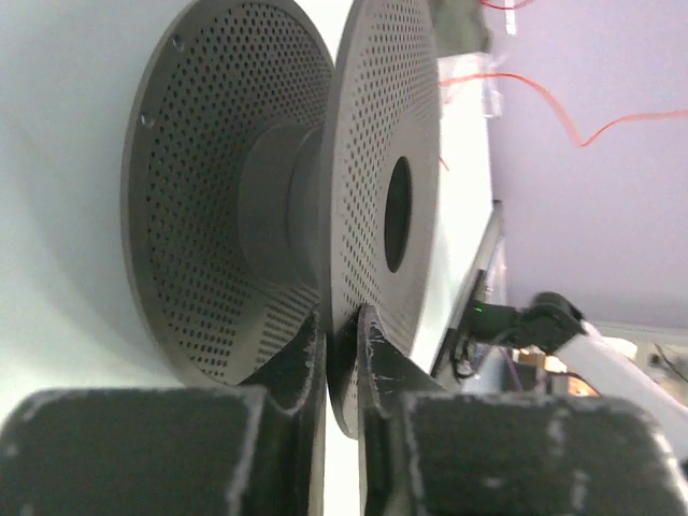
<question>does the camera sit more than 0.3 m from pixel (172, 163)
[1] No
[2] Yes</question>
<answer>1</answer>
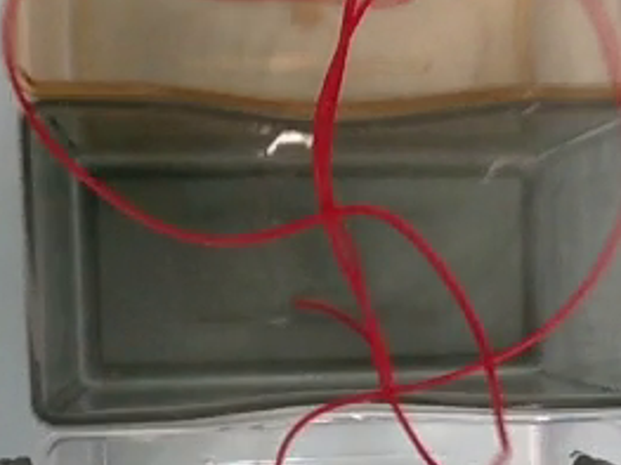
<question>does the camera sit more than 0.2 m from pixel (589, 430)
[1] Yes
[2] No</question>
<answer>1</answer>
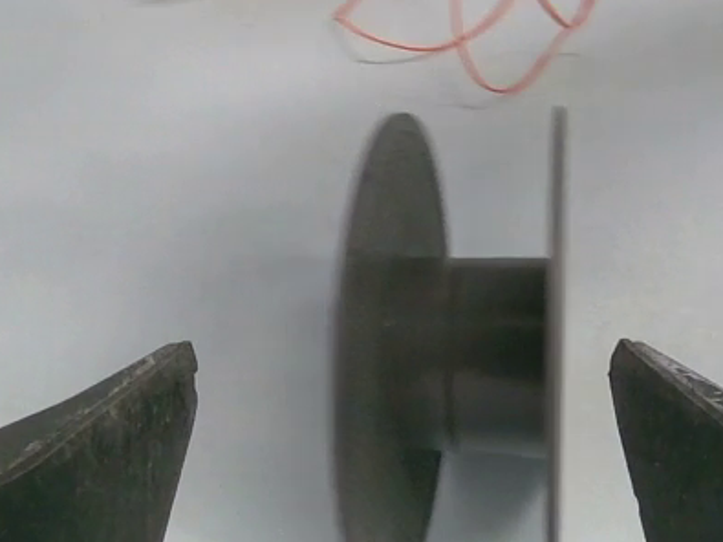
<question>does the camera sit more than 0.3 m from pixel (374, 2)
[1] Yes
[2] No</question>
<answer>1</answer>
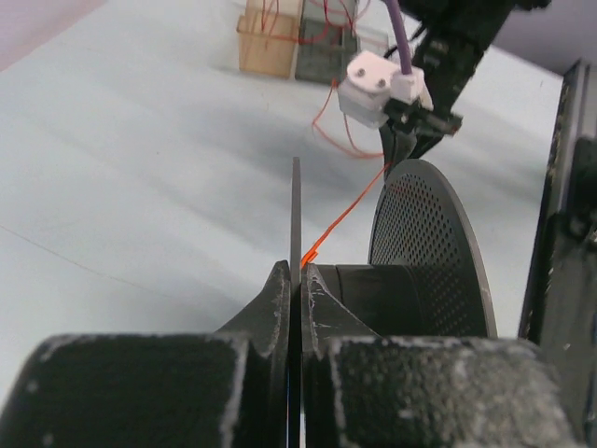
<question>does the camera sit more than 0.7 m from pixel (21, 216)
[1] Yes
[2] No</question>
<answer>2</answer>
